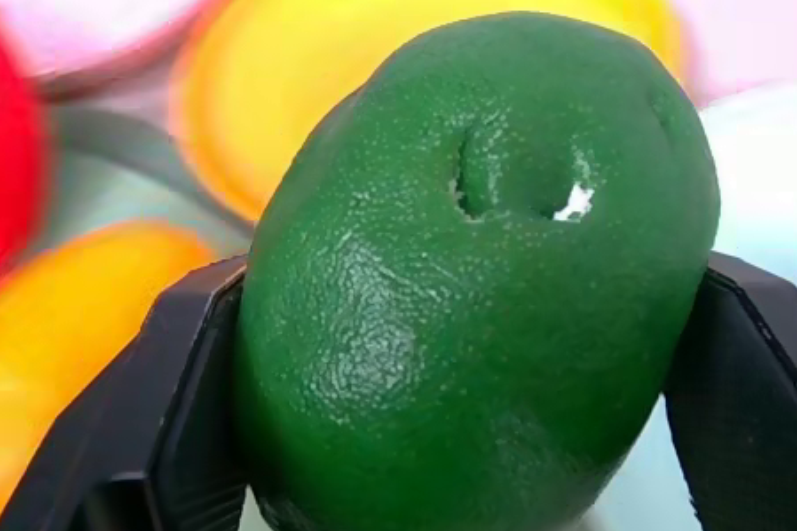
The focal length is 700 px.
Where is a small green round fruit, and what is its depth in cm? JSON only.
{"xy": [480, 251], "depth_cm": 6.9}
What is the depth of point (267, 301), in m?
0.074
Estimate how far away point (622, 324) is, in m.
0.072
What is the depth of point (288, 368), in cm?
7.0
